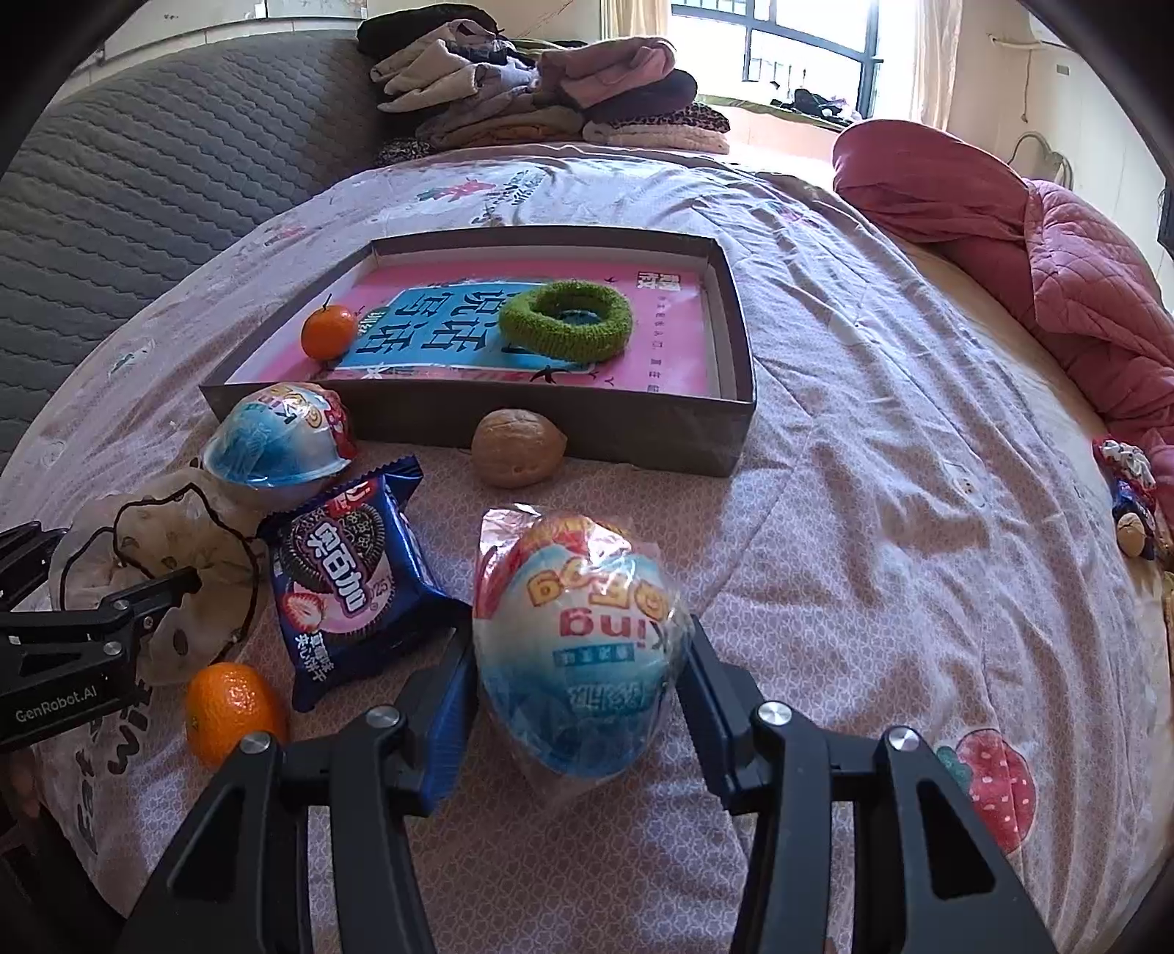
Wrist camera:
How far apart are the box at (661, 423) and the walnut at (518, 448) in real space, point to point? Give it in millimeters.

54 millimeters

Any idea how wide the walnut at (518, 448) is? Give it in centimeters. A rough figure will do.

3 centimeters

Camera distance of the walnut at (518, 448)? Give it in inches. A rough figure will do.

6 inches

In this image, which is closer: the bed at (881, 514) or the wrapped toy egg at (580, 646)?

the wrapped toy egg

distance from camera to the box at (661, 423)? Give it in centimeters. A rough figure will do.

17 centimeters

